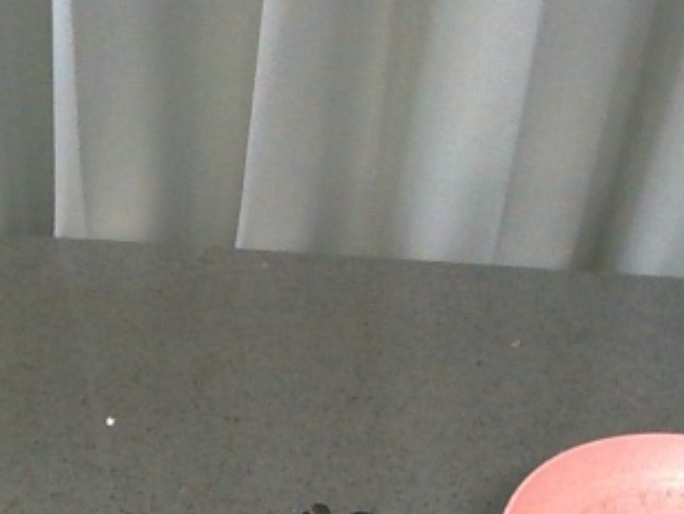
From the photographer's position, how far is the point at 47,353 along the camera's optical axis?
0.570 meters

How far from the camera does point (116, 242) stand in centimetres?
73.2

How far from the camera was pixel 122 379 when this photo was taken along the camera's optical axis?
0.545 m

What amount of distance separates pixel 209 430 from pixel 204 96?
0.288 m

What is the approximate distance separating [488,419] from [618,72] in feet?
0.942

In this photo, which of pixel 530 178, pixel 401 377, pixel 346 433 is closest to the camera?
pixel 346 433

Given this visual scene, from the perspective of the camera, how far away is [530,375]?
58.0 cm

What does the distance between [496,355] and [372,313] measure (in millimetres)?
95

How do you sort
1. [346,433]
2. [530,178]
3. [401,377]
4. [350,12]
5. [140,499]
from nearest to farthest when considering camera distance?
[140,499] → [346,433] → [401,377] → [350,12] → [530,178]

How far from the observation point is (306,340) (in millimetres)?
604

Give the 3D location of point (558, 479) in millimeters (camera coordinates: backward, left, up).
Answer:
(-451, -110, -113)

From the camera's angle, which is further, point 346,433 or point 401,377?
point 401,377

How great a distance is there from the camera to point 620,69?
670 millimetres

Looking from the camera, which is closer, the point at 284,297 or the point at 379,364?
the point at 379,364

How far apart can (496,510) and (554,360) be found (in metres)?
0.167

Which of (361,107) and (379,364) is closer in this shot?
(379,364)

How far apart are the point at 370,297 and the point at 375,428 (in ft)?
0.545

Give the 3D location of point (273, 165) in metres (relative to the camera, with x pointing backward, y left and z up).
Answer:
(-0.686, 0.053, 0.069)

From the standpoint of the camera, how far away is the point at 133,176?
697mm

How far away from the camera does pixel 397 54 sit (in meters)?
0.672

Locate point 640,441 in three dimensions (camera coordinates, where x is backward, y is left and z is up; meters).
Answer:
(-0.475, -0.157, -0.098)

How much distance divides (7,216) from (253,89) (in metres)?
0.241

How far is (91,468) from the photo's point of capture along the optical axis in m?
0.465
